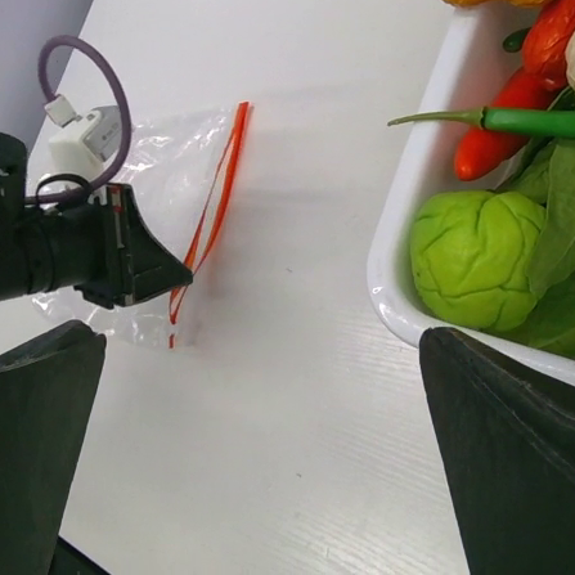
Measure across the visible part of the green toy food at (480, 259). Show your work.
True size ≈ 5.1 cm
Opposite edges: (410, 253), (527, 264)
Size in pixels = √((527 - 410)² + (264 - 253)²) = 118 px
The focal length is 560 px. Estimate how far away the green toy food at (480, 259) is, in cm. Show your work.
Distance = focal length · true size / size in pixels = 560 · 5.1 / 118 = 24.2 cm
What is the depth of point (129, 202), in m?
0.44
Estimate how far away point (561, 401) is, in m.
0.09
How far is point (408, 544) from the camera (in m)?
0.37
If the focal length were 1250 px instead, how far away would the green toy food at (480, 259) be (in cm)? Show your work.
Distance = focal length · true size / size in pixels = 1250 · 5.1 / 118 = 54.0 cm
